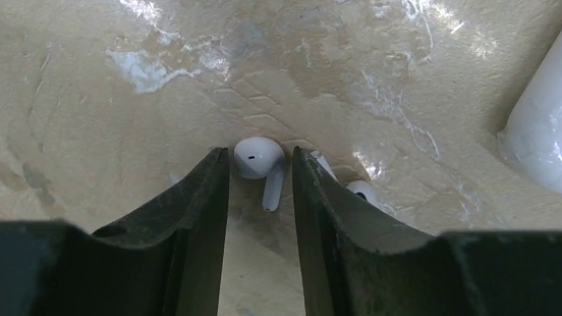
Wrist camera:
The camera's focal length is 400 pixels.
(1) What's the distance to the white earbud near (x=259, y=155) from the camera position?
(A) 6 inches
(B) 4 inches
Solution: A
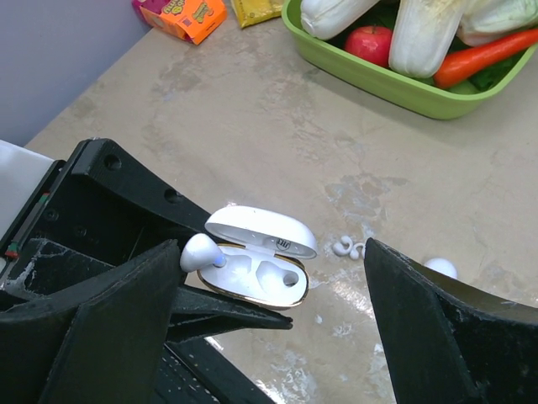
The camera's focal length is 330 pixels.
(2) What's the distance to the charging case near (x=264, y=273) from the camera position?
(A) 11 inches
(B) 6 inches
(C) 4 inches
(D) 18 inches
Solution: B
